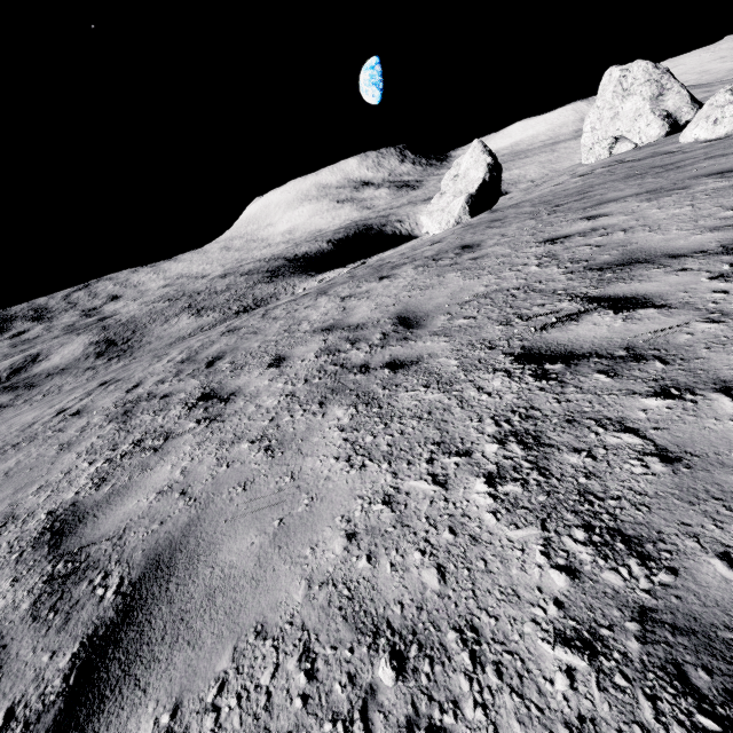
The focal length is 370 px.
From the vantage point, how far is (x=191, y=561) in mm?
2053

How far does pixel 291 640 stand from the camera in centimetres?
145

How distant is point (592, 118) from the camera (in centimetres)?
2577

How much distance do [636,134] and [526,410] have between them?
106ft

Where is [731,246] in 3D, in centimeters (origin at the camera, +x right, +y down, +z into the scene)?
(337, -111, 339)

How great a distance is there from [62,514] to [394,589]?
3.22m

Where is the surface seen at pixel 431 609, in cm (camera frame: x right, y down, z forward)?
(24, 91, 137)

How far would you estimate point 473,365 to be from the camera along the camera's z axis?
304cm

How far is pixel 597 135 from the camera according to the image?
26109 mm

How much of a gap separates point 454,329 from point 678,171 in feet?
24.2

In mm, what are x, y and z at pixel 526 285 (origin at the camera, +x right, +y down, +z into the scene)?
(1941, -981, 4453)

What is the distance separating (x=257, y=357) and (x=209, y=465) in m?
3.13

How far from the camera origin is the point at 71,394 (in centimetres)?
1062

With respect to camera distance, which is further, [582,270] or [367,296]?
[367,296]

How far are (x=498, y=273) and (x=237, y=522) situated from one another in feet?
15.6

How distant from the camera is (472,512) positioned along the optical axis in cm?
171

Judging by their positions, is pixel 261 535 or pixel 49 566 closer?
pixel 261 535

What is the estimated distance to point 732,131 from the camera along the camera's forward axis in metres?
10.3

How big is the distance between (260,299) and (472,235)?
70010 mm

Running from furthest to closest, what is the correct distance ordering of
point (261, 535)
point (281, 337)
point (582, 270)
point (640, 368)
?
point (281, 337) > point (582, 270) > point (640, 368) > point (261, 535)

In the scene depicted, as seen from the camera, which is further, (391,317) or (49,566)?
(391,317)

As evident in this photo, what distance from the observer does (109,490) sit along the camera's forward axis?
3.27 m

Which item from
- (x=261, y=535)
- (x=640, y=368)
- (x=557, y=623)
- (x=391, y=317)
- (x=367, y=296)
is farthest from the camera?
(x=367, y=296)
